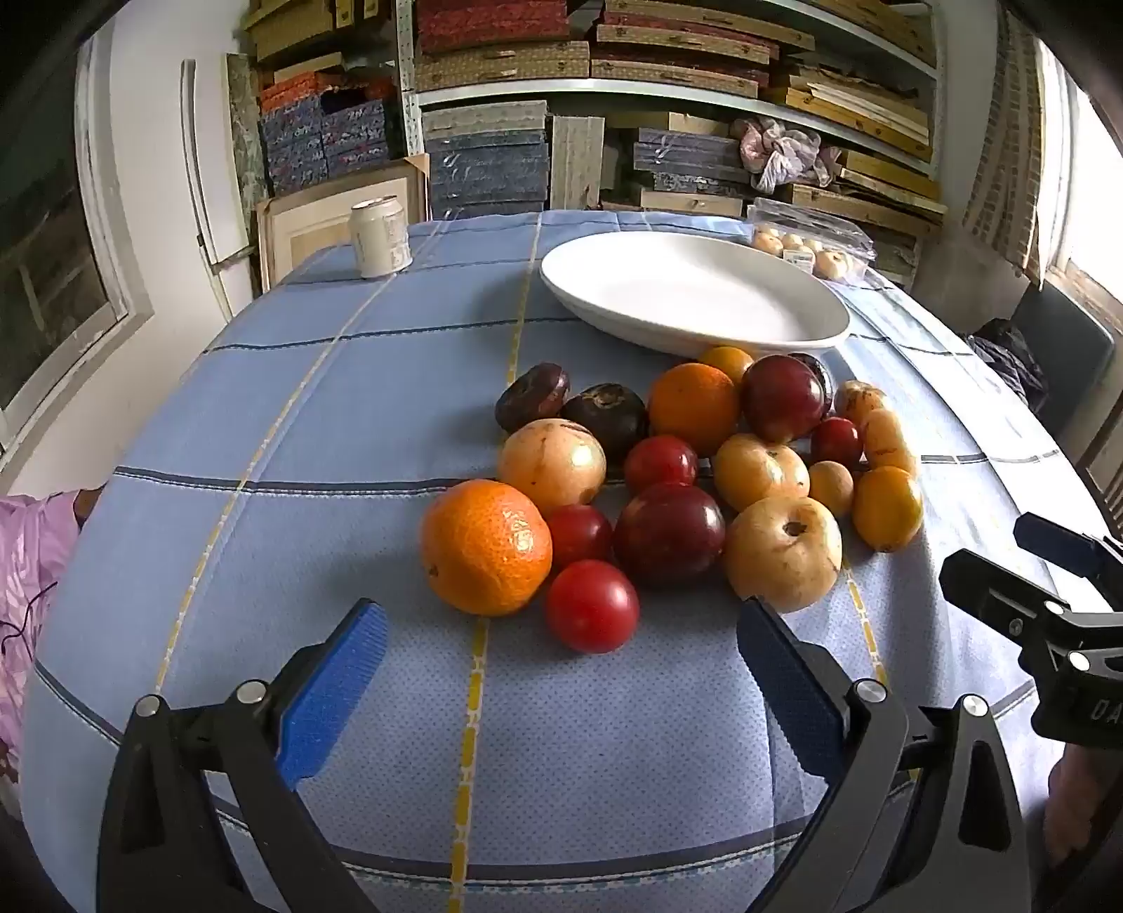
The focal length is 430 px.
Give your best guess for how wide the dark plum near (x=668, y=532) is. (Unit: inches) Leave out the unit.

1.6

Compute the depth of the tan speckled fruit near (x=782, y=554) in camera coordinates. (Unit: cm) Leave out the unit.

13.2

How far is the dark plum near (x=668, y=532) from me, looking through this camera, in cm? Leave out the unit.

14.4

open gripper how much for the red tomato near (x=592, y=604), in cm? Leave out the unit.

3.0

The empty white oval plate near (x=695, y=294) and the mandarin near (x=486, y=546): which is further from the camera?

empty white oval plate

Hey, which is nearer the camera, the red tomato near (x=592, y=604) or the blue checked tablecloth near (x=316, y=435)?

red tomato

